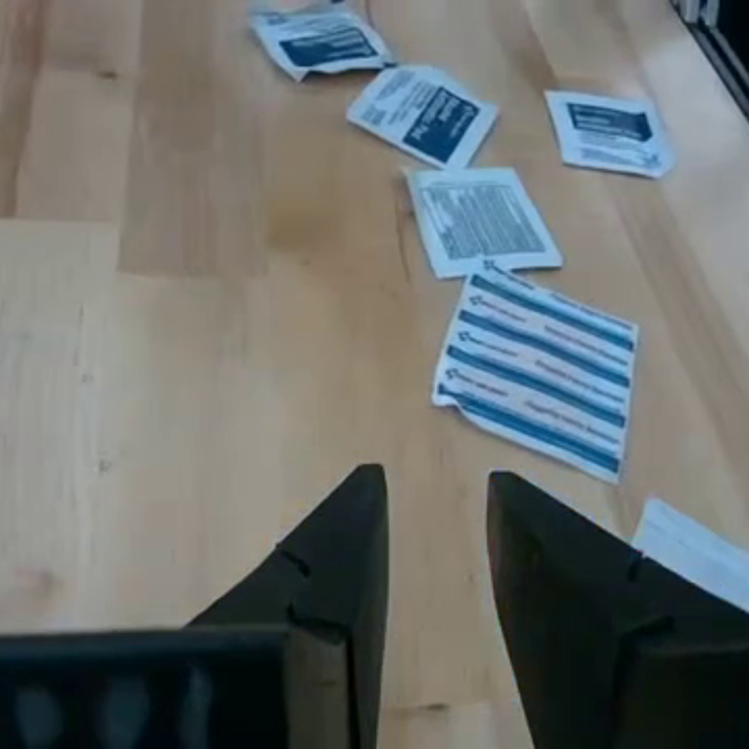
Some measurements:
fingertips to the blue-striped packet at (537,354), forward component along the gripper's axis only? The forward offset of the blue-striped packet at (537,354) from the gripper's fingertips along the tool axis is 104 millimetres.
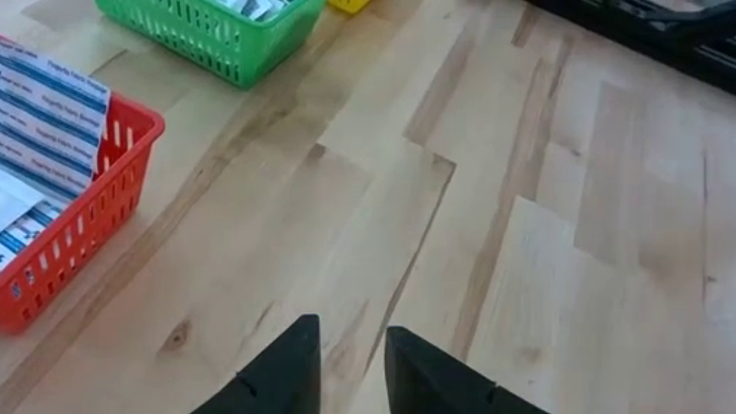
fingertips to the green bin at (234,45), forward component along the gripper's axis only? The forward offset of the green bin at (234,45) from the gripper's fingertips along the tool axis is 213 millimetres.
